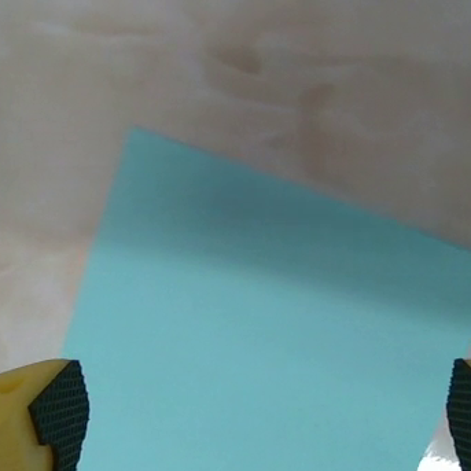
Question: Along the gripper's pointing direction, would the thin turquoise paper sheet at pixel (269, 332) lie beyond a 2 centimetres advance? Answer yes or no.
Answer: yes

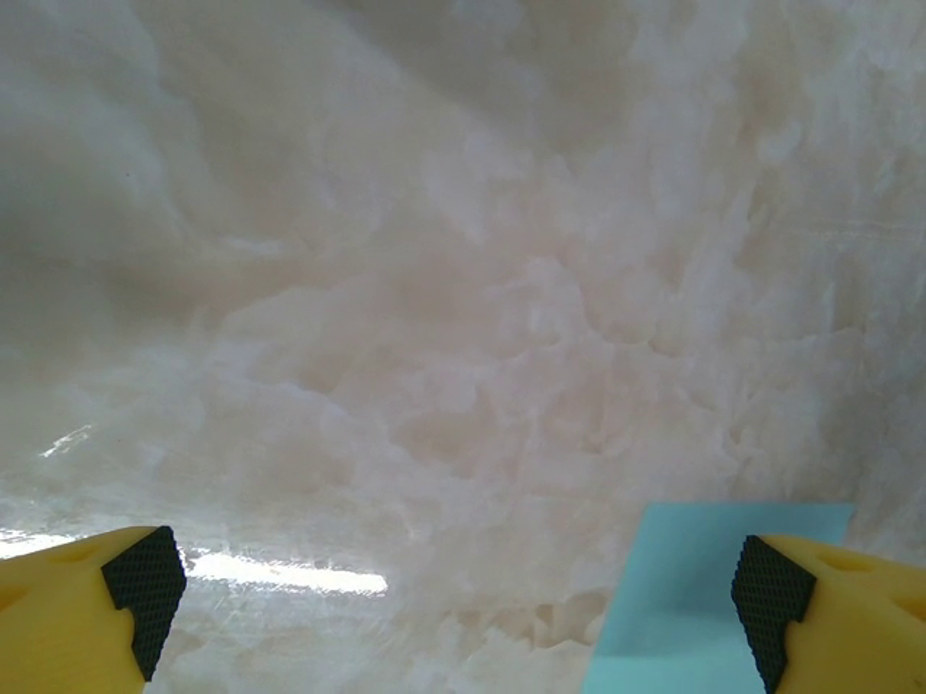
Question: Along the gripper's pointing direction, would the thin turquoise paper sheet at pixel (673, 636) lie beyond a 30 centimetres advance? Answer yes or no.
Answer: no

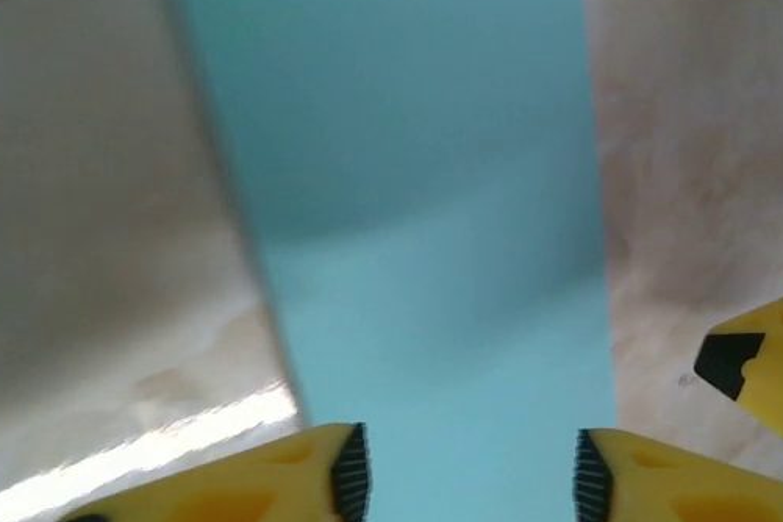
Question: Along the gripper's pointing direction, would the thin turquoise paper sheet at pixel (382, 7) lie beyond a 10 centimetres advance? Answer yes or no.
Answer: no

